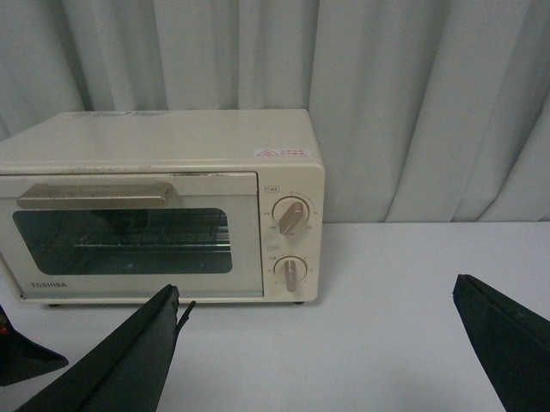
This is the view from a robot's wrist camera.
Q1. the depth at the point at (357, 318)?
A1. 16.7 inches, roughly.

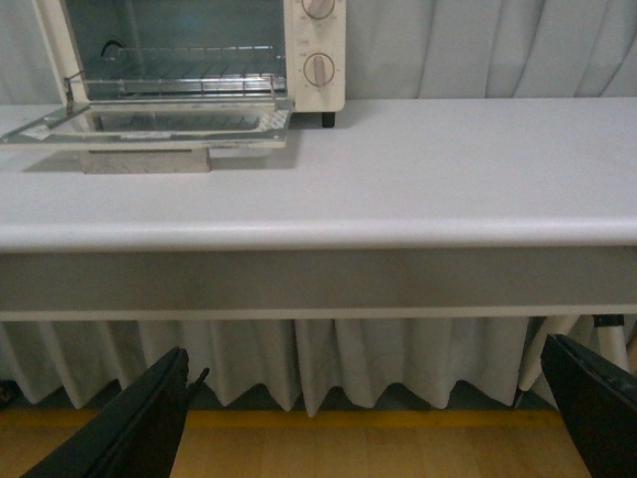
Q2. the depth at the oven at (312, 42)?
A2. 20.7 inches, roughly.

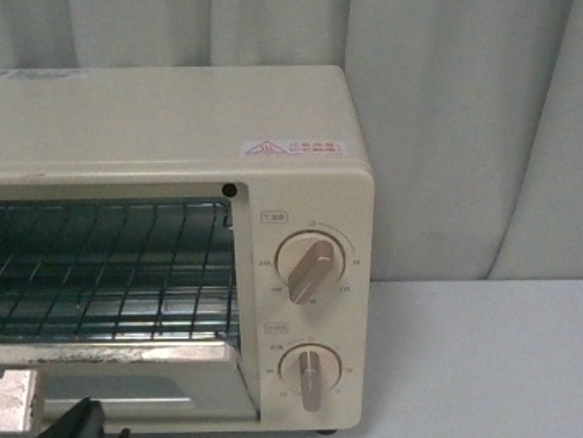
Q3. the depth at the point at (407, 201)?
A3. 21.9 inches, roughly.

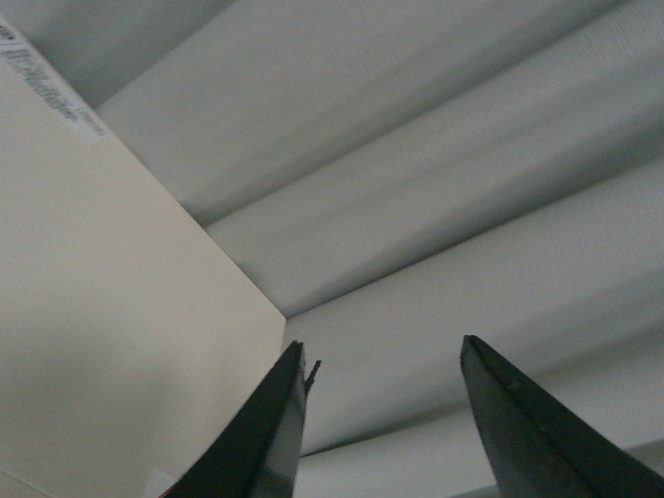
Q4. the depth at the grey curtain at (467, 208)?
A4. 10.9 inches, roughly.

